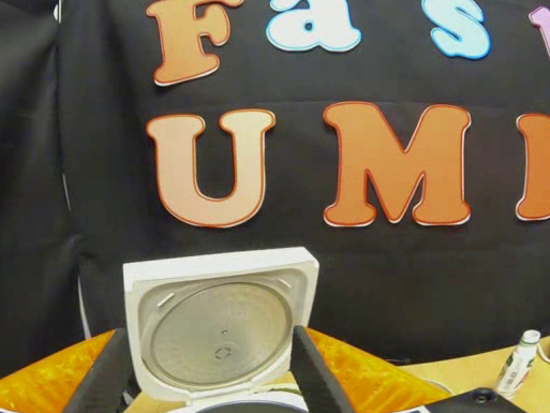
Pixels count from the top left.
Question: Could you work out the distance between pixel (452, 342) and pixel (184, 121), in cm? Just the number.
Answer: 96.4

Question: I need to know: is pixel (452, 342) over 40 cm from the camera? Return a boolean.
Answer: True

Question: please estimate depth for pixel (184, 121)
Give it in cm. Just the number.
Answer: 78.7

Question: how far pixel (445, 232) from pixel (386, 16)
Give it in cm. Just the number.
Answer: 60.7

